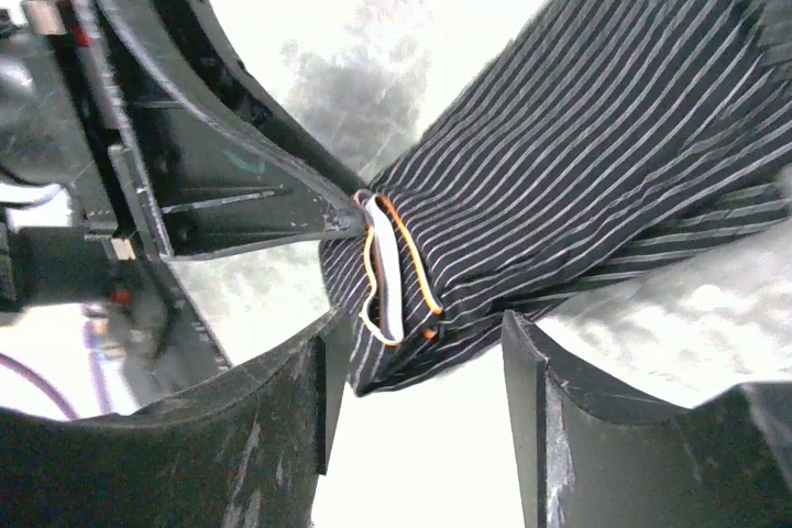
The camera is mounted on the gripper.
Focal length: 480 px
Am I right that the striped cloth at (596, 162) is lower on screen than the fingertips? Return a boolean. false
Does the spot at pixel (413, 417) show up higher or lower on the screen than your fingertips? lower
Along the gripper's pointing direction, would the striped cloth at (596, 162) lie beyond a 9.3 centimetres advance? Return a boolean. false
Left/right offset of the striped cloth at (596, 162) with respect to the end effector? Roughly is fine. right: 6 centimetres
